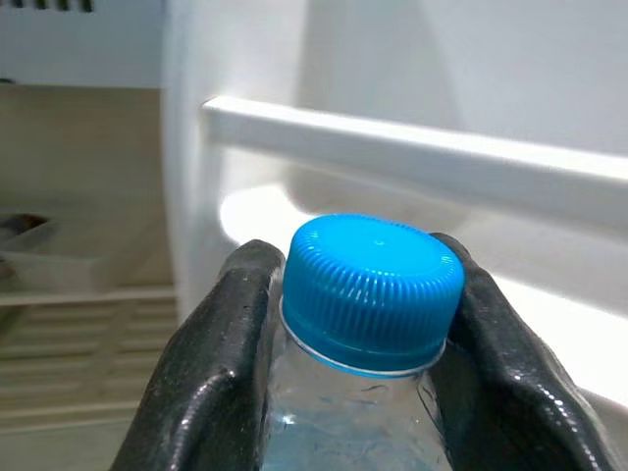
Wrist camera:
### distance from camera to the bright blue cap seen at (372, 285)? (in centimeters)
5.9 cm

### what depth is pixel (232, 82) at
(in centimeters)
19.8 cm

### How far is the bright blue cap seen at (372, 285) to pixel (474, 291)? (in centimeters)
2.3 cm

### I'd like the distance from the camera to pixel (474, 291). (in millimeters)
70 mm

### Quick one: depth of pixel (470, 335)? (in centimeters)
6.2 cm

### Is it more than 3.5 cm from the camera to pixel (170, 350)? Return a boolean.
True

